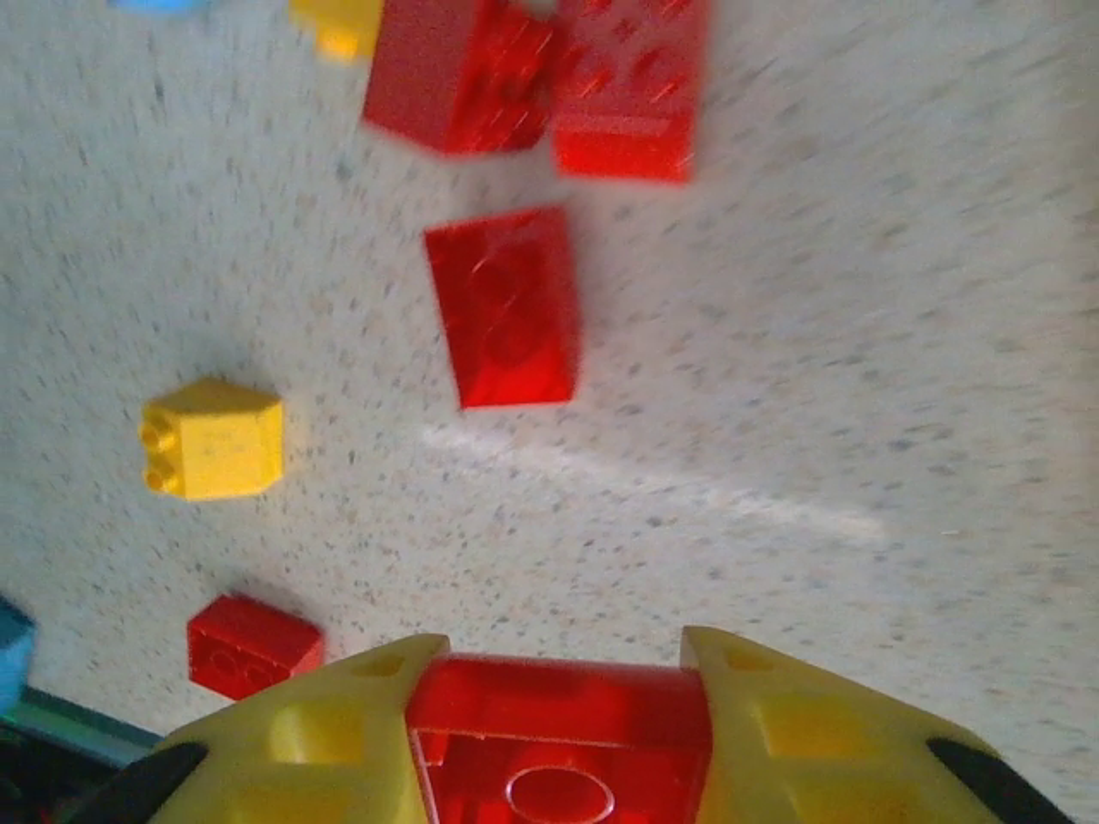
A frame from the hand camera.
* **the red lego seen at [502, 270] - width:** 3.4 centimetres
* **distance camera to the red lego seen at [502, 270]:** 16.3 centimetres
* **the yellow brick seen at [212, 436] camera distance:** 21.4 centimetres
